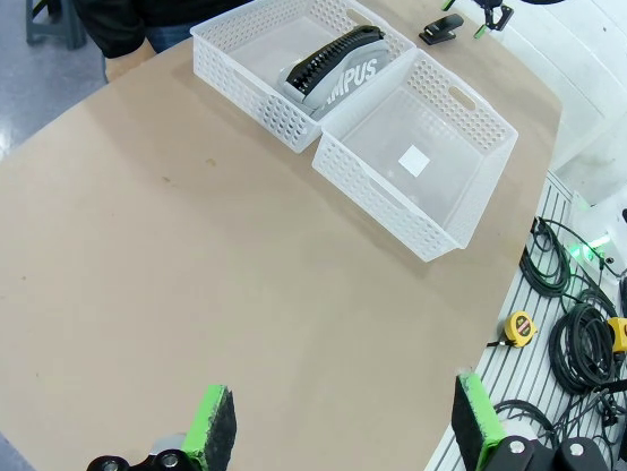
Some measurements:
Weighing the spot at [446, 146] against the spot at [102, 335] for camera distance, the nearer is the spot at [102, 335].
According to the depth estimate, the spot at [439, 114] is 0.636 m from the camera.
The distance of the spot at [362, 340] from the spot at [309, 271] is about 0.096 m.
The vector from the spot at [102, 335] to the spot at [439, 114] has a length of 0.581 m.
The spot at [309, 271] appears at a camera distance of 0.450 m.
